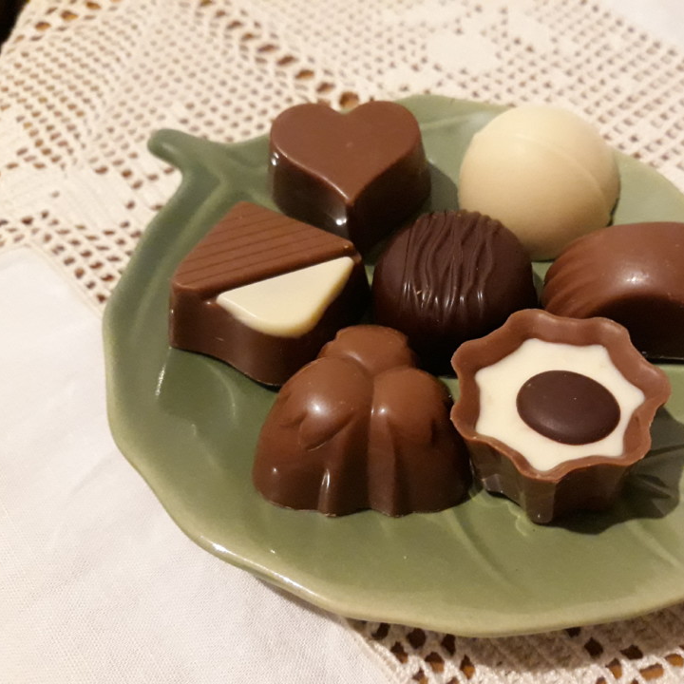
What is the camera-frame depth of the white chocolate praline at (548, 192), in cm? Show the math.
Edge pixels: (458, 182), (620, 182)
True size across the view ≈ 3.2 cm
Size in the image = 620 − 458 = 162 px
Focal length ≈ 710 px
Distance = focal length × true size ÷ size in the image = 710 × 3.2 ÷ 162 = 14.0 cm
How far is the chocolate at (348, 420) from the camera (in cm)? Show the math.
Edge pixels: (252, 468), (471, 468)
True size across the view ≈ 3.3 cm
Size in the image = 471 − 252 = 219 px
Distance = focal length × true size ÷ size in the image = 710 × 3.3 ÷ 219 = 10.7 cm
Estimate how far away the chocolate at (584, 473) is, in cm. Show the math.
Edge pixels: (453, 403), (665, 402)
True size across the view ≈ 3.1 cm
Size in the image = √((665 − 453)² + (403 − 402)²) = 212 px
Distance = focal length × true size ÷ size in the image = 710 × 3.1 ÷ 212 = 10.4 cm
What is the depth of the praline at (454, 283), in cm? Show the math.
Edge pixels: (377, 323), (503, 226)
True size across the view ≈ 2.8 cm
Size in the image = √((503 − 377)² + (323 − 226)²) = 159 px
Distance = focal length × true size ÷ size in the image = 710 × 2.8 ÷ 159 = 12.5 cm
